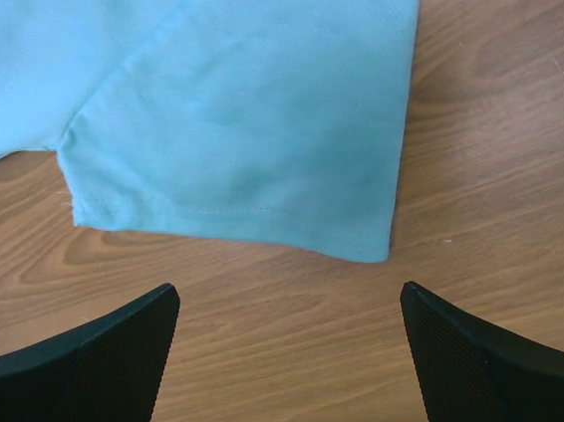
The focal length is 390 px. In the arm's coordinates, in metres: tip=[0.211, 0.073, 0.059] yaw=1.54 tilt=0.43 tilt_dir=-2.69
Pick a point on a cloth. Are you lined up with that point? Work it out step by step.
Cloth: pixel (238, 119)
Where the gripper would land: (309, 237)
Error right in the image ≈ -0.032 m
Error up in the image ≈ 0.054 m
Image right, in the arm's axes = (cos(yaw), sin(yaw)) = (cos(1.54), sin(1.54)) = (0.031, 1.000)
Image up, in the arm's axes = (-sin(yaw), cos(yaw)) = (-1.000, 0.031)
Move = error right × image right + error up × image up = -0.032 × (0.031, 1.000) + 0.054 × (-1.000, 0.031) = (-0.055, -0.030) m
Target = tip + move = (0.211, 0.073) + (-0.055, -0.030) = (0.156, 0.043) m
Length of the move = √((-0.055)² + (-0.030)²) = 0.063 m
Lined up (within 0.02 m)? 0.063 ≥ 0.02, so no
